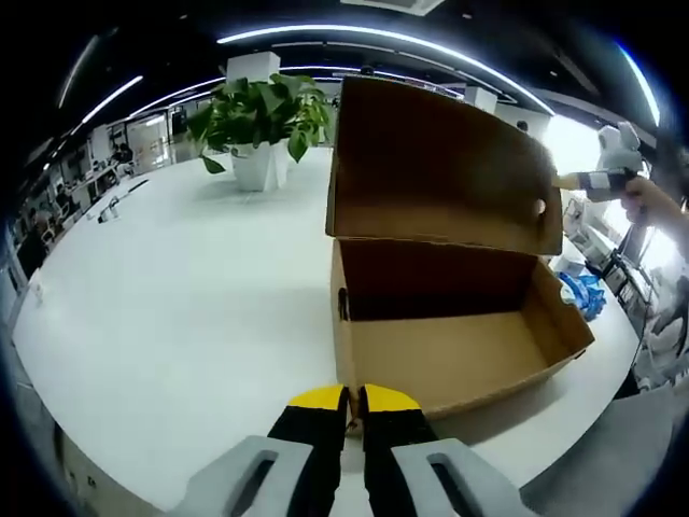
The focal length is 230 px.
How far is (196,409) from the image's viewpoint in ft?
0.492

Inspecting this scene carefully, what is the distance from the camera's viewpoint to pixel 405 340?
0.230 m

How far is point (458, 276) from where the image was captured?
0.814ft

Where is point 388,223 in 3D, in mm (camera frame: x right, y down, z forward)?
(31, -53, 206)

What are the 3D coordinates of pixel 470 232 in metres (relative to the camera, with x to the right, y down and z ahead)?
(0.128, -0.054, 0.223)

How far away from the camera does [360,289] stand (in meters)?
0.245

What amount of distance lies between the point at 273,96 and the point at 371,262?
1.201ft

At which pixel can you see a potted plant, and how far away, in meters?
(257,119), 0.324 meters

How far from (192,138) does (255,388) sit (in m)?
0.451

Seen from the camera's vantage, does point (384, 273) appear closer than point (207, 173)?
Yes

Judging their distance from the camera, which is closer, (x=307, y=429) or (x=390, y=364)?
(x=307, y=429)

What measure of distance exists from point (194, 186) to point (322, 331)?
63.1 cm

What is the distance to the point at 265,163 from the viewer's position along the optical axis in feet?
1.428

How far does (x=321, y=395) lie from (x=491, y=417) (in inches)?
7.91

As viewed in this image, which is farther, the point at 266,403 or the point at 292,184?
the point at 292,184

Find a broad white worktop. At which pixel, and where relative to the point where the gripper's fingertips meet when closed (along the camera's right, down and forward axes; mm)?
[173,290], offset (-254, -37, 122)

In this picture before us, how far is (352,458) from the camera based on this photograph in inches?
5.80

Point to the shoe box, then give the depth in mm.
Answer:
(452, 345), 230 mm

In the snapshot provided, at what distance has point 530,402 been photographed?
0.603 ft

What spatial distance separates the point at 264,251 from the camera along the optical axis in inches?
12.83
